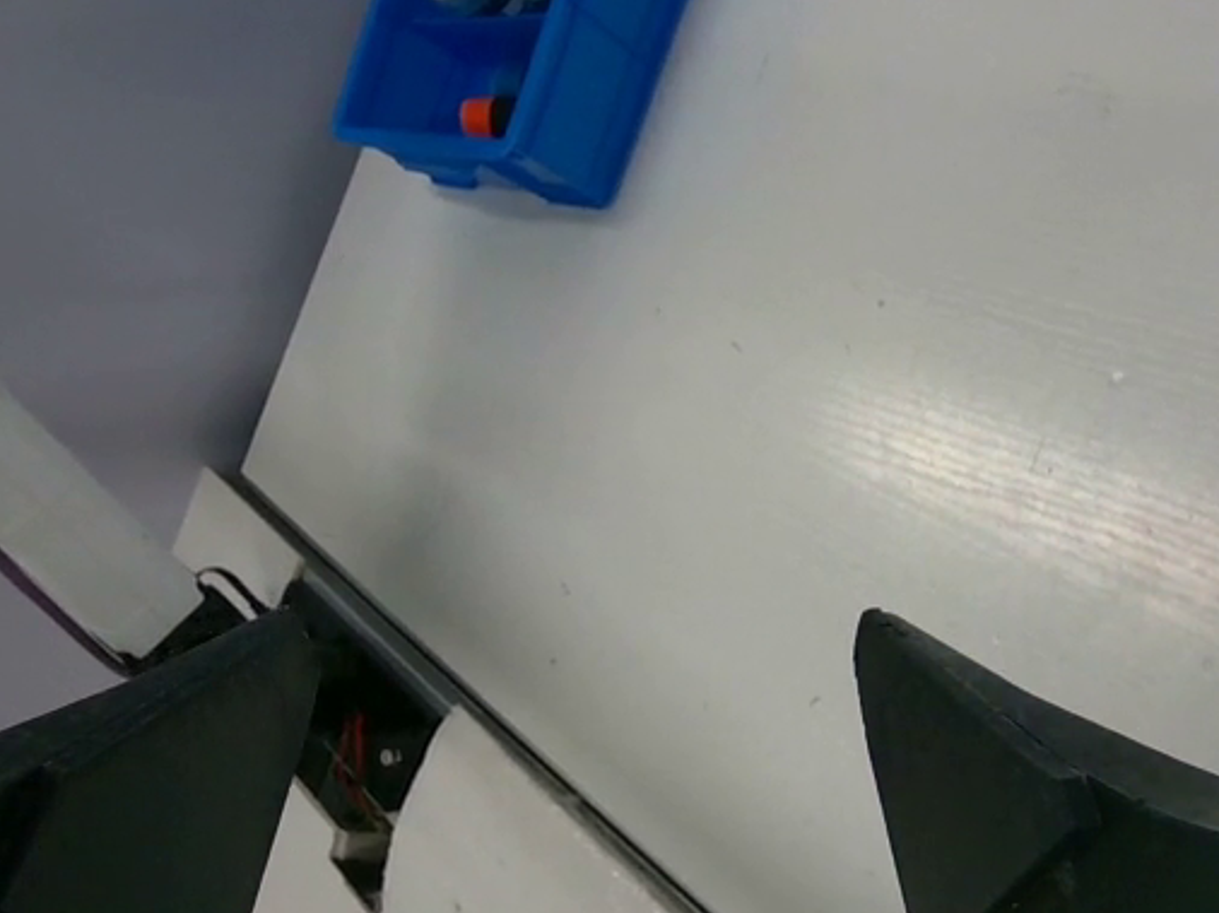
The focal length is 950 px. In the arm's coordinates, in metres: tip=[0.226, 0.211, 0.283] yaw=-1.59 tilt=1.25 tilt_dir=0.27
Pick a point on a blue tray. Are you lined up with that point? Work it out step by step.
Blue tray: pixel (584, 59)
Spot straight below the gripper: (1085, 712)
Offset right in the image ≈ -0.187 m
Offset up in the image ≈ 0.342 m
Image right, in the arm's axes = (cos(yaw), sin(yaw)) = (cos(-1.59), sin(-1.59)) = (-0.019, -1.000)
Image up, in the arm's axes = (-sin(yaw), cos(yaw)) = (1.000, -0.019)
Move = offset right * image right + offset up * image up = -0.187 * (-0.019, -1.000) + 0.342 * (1.000, -0.019) = (0.346, 0.181) m
Target = tip + move = (0.226, 0.211) + (0.346, 0.181) = (0.572, 0.392) m
Distance to move = sqrt(0.346^2 + 0.181^2) = 0.390 m
Lined up (within 0.02 m)? 0.390 >= 0.02, so no
